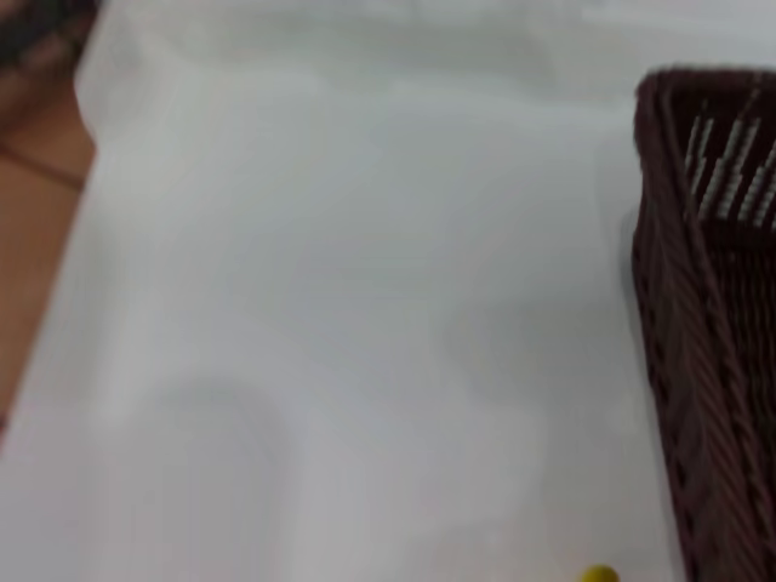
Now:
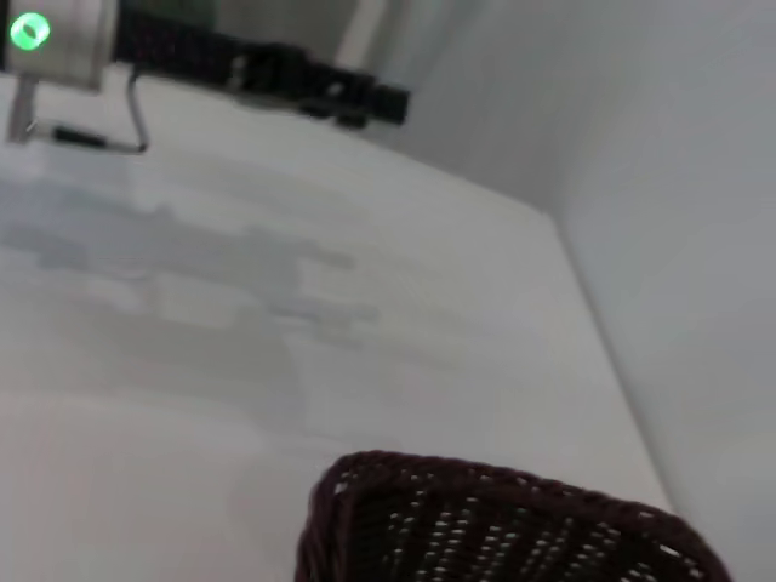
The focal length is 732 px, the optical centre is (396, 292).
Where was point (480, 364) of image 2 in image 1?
[719, 51]
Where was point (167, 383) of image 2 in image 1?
[448, 80]
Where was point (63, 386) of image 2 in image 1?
[373, 84]
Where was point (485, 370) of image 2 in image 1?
[724, 56]
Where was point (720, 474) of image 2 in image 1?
out of view
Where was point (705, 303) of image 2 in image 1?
out of view
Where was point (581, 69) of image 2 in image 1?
out of view
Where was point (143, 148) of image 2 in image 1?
out of view
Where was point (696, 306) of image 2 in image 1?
out of view
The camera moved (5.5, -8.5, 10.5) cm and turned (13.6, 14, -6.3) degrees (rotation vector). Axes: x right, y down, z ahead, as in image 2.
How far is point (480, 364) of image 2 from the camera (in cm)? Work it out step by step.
Match in image 1: (719, 51)
Lens distortion: small
With the camera's turn undone = (719, 51) rotated by (-13.6, -14, 6.3) degrees = (526, 267)
Shift in y = 267 - 364 = -97 px
Pixels from centre = 267 - 292 = -25 px
Depth = (focal length * move down - pixels from centre * move ahead) / shift = (732 * (-8.5) - (-25) * 10.5) / (-97) = (-6222 - (-262.5)) / (-97) = -5959.5 / (-97) = 61.4 cm
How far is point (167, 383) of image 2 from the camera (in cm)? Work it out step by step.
Match in image 1: (448, 80)
Lens distortion: small
With the camera's turn undone = (448, 80) rotated by (-13.6, -14, 6.3) degrees = (282, 256)
Shift in y = 256 - 383 = -127 px
Pixels from centre = 256 - 292 = -36 px
Depth = (focal length * move down - pixels from centre * move ahead) / shift = (732 * (-8.5) - (-36) * 10.5) / (-127) = (-6222 - (-378)) / (-127) = -5844 / (-127) = 46.0 cm
